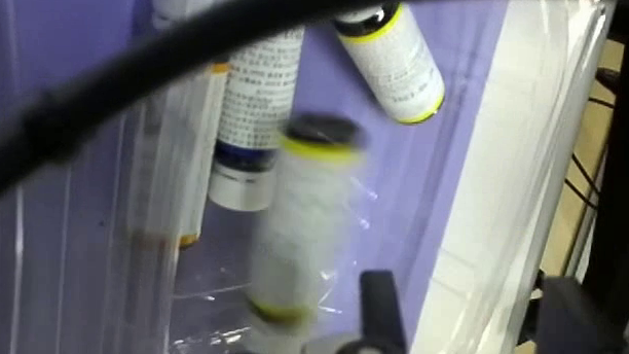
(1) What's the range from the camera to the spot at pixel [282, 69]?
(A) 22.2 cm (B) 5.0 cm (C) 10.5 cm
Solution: A
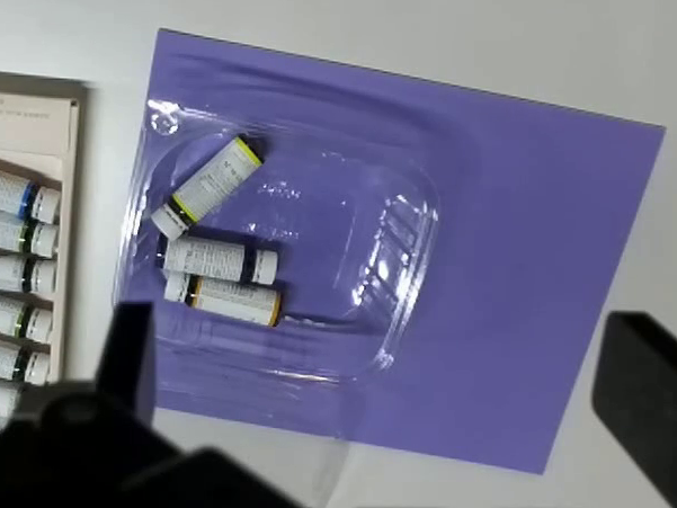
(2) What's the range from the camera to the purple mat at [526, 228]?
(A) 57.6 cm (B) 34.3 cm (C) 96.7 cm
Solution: A
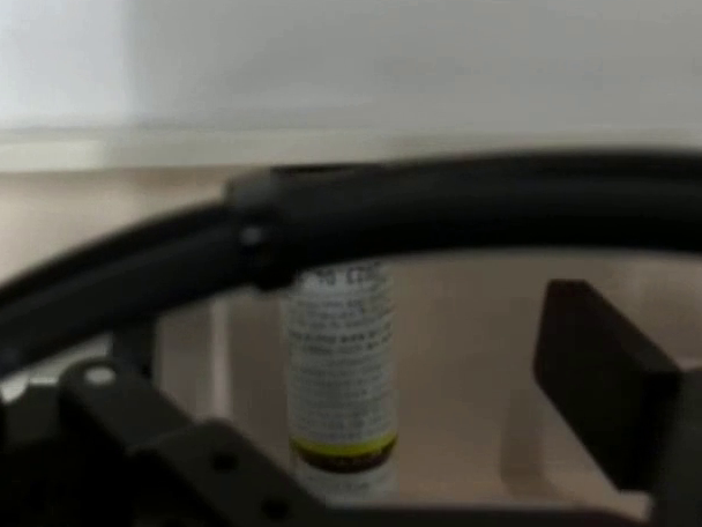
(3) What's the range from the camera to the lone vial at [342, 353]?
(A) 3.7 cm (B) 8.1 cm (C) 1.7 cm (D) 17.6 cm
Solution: D
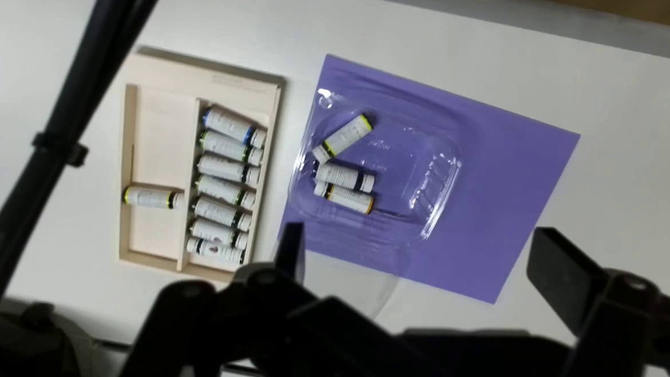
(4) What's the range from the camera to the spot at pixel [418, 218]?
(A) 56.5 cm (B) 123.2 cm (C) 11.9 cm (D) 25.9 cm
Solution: A
